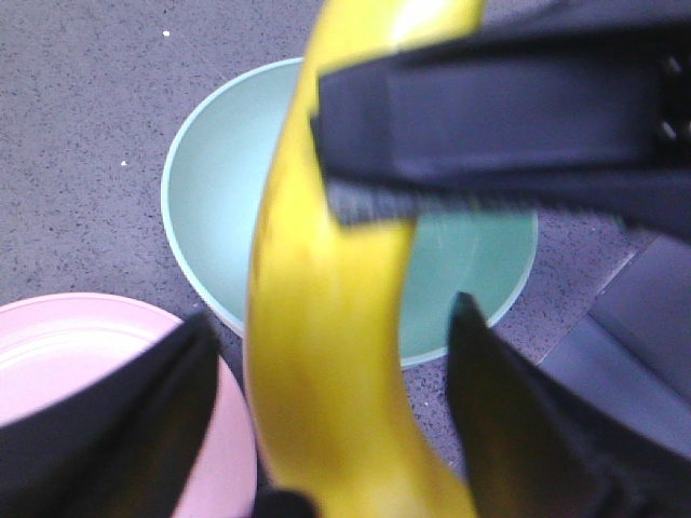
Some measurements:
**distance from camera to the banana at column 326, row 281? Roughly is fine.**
11 cm.

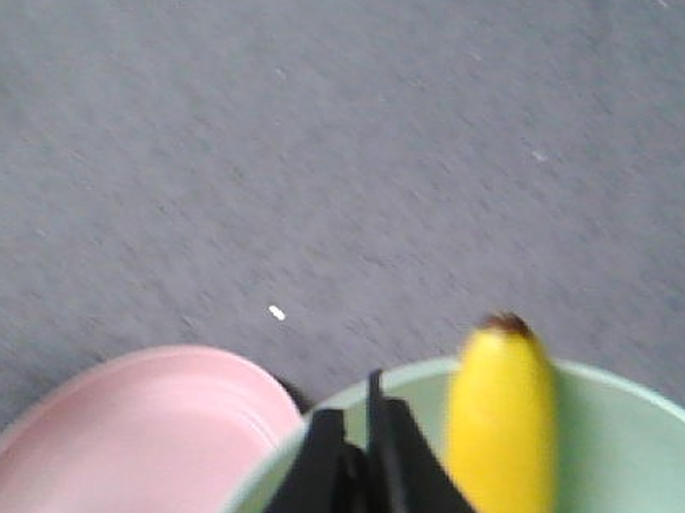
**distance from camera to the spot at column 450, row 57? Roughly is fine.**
60 cm.

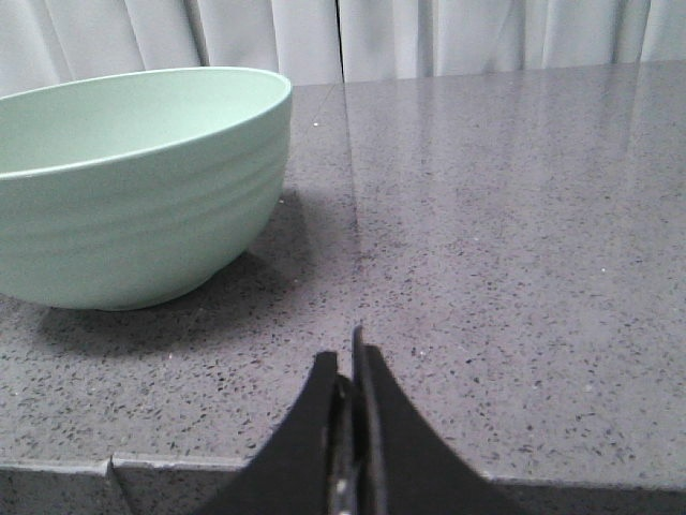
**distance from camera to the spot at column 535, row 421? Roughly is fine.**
19 cm.

